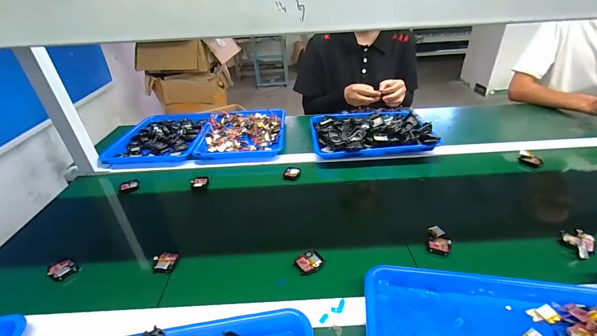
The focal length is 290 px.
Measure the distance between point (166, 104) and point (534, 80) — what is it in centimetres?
190.8

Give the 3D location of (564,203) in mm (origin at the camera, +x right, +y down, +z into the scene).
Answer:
(972, 129, 1062)

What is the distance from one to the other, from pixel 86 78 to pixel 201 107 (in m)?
0.625

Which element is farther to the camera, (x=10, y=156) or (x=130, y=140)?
(x=10, y=156)

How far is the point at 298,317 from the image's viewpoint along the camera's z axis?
378 millimetres

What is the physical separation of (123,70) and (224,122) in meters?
1.327

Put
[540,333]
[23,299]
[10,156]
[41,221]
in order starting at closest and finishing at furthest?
[540,333] → [23,299] → [41,221] → [10,156]

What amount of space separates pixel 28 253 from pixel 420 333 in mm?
695

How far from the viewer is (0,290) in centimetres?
48.6

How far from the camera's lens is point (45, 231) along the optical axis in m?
0.604

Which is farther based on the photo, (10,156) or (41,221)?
(10,156)

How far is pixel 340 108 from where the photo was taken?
1.088m

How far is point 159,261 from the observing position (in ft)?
1.628

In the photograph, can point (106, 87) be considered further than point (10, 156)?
Yes

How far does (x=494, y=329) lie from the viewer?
0.381 meters

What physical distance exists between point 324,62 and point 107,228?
0.833 metres

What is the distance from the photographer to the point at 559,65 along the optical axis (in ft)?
3.240

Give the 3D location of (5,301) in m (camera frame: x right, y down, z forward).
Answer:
(-0.484, 0.221, 0.480)

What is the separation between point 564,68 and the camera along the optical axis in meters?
0.984

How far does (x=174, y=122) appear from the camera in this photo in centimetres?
95.9

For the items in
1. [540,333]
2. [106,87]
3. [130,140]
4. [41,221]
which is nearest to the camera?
[540,333]

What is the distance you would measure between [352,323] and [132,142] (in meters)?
0.780

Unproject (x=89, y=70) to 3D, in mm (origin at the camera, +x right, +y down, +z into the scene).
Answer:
(-1132, -525, 1573)
